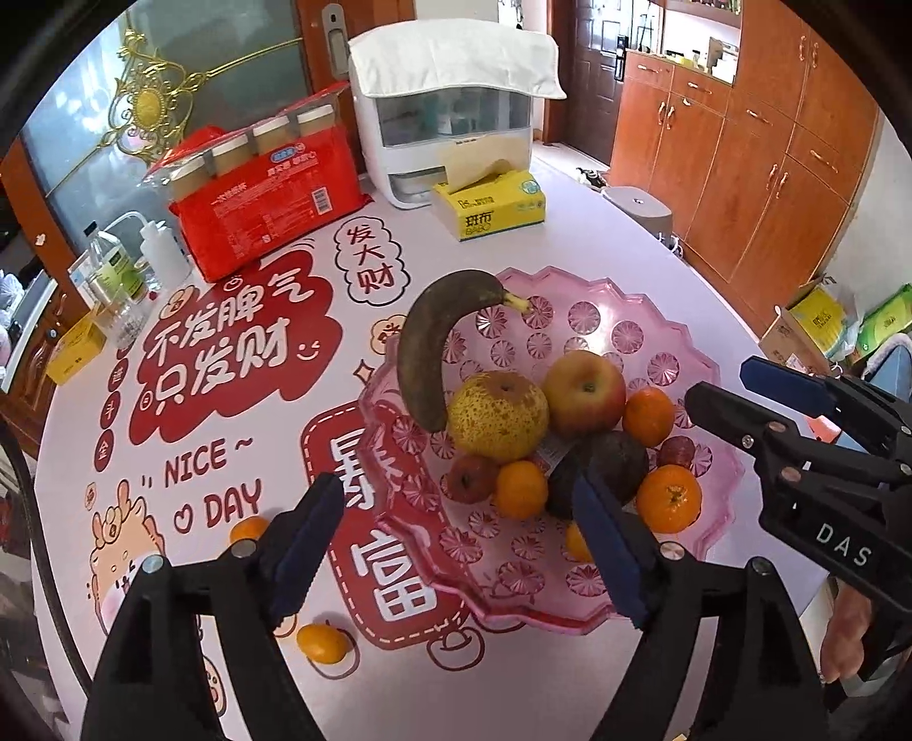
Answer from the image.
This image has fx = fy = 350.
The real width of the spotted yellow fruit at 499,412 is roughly 7 centimetres.
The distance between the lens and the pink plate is 19 centimetres.
